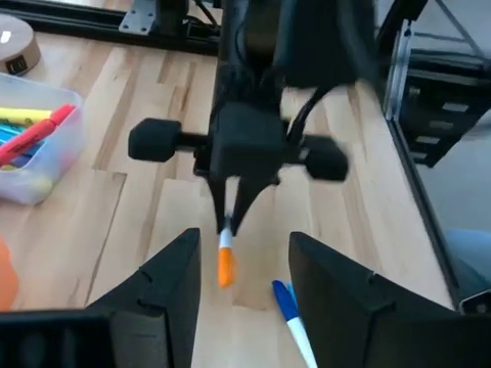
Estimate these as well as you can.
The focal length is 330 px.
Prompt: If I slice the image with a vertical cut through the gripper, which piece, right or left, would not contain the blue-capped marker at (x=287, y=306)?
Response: left

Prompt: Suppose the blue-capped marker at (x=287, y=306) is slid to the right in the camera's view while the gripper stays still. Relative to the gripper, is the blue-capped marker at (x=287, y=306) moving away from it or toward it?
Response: away from it

